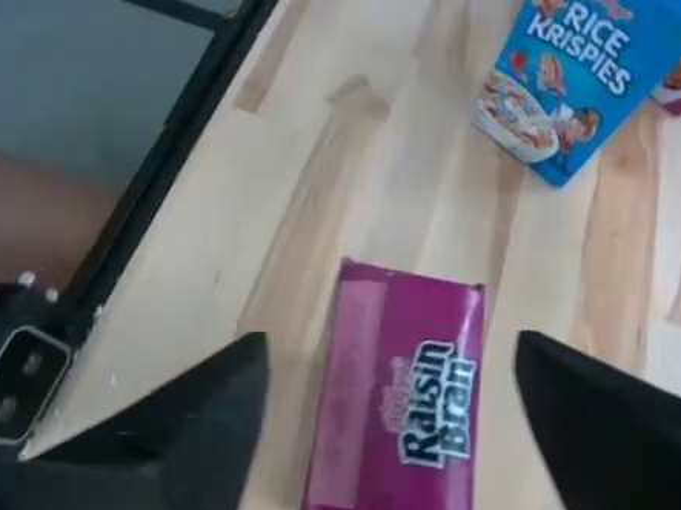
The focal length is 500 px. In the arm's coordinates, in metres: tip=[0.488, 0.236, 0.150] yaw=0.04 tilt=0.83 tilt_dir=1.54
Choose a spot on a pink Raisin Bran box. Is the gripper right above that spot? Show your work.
Pink Raisin Bran box: pixel (388, 492)
Spot straight below the gripper: (395, 375)
Error right in the image ≈ -0.002 m
Error up in the image ≈ -0.026 m
Image right, in the arm's axes = (cos(yaw), sin(yaw)) = (cos(0.04), sin(0.04)) = (0.999, 0.040)
Image up, in the arm's axes = (-sin(yaw), cos(yaw)) = (-0.040, 0.999)
Move = error right × image right + error up × image up = -0.002 × (0.999, 0.040) + (-0.026) × (-0.040, 0.999) = (-0.001, -0.026) m
Goal = tip + move = (0.488, 0.236) + (-0.001, -0.026) = (0.487, 0.210) m
Length of the move = √((-0.001)² + (-0.026)²) = 0.026 m
Lined up (within 0.02 m)? 0.026 ≥ 0.02, so no
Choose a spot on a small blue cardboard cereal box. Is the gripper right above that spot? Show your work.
Small blue cardboard cereal box: pixel (594, 51)
Spot straight below the gripper: (395, 375)
Error right in the image ≈ 0.104 m
Error up in the image ≈ 0.164 m
Image right, in the arm's axes = (cos(yaw), sin(yaw)) = (cos(0.04), sin(0.04)) = (0.999, 0.040)
Image up, in the arm's axes = (-sin(yaw), cos(yaw)) = (-0.040, 0.999)
Move = error right × image right + error up × image up = 0.104 × (0.999, 0.040) + 0.164 × (-0.040, 0.999) = (0.097, 0.168) m
Goal = tip + move = (0.488, 0.236) + (0.097, 0.168) = (0.585, 0.404) m
Length of the move = √(0.097² + 0.168²) = 0.194 m
Lined up (within 0.02 m)? 0.194 ≥ 0.02, so no
